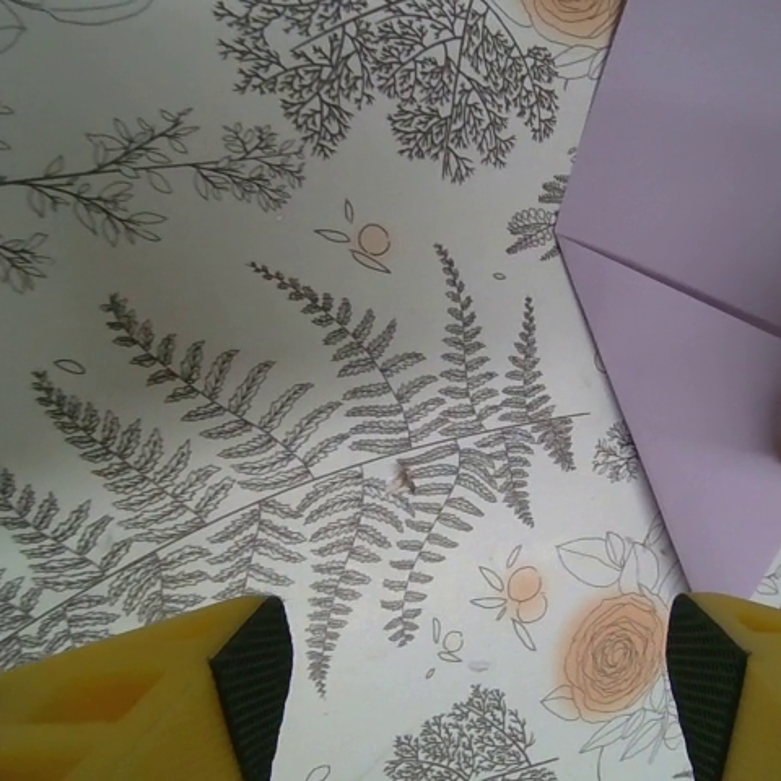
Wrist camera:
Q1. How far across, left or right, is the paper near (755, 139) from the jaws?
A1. 8.7 centimeters right

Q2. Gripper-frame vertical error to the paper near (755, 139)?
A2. 5.7 centimeters up

